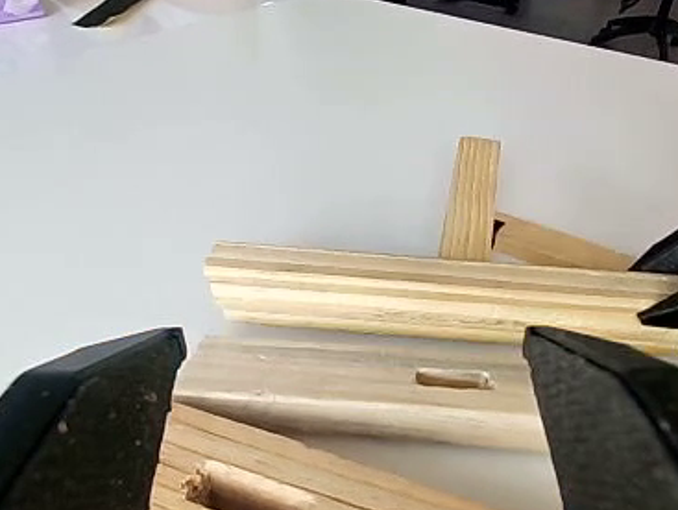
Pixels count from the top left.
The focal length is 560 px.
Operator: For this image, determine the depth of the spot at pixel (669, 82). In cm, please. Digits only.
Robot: 53.6
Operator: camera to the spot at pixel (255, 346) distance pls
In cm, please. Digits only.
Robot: 22.4
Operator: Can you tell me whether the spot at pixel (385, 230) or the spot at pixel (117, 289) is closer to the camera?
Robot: spot at pixel (117, 289)
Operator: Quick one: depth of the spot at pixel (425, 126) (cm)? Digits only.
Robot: 45.2
